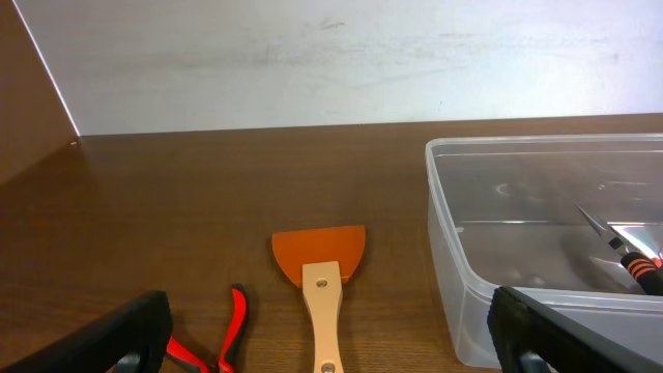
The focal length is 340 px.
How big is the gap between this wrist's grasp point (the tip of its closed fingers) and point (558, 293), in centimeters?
15.1

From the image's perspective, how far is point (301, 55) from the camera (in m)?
0.562

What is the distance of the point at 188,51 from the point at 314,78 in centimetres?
22.0

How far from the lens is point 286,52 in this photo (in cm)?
56.1

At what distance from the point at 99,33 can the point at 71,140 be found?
0.228 meters

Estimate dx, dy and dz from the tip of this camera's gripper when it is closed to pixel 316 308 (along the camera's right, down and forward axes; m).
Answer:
(-0.012, 0.066, 0.181)

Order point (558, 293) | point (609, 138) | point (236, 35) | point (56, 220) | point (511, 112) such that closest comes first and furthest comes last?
point (558, 293)
point (609, 138)
point (56, 220)
point (236, 35)
point (511, 112)

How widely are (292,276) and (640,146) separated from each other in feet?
1.115

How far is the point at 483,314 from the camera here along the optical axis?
7.64 inches

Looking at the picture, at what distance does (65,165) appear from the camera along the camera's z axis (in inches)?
22.44

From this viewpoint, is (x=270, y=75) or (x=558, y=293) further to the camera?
(x=270, y=75)

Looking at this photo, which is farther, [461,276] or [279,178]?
[279,178]

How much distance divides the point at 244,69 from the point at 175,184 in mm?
234

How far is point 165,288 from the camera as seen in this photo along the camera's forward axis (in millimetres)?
325

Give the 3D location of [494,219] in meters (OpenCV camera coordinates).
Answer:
(0.175, 0.035, 0.362)

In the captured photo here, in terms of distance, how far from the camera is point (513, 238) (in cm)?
34.4

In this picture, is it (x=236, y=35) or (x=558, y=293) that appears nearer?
(x=558, y=293)

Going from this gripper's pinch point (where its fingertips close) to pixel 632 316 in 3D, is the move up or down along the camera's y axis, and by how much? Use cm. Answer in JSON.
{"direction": "down", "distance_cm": 3.4}

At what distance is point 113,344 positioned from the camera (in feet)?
0.233

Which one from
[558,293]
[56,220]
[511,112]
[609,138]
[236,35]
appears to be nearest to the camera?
[558,293]

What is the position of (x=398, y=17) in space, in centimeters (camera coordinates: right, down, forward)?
(10.2, -26.4, 51.9)

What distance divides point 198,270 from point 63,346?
0.973 feet

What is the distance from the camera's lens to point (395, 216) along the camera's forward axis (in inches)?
15.49

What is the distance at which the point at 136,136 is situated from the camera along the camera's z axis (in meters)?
0.653

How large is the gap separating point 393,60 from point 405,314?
421 mm

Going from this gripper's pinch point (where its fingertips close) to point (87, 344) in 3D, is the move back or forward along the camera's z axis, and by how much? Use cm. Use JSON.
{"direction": "back", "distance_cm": 3.1}

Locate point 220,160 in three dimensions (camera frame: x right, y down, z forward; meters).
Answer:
(-0.181, -0.044, 0.543)
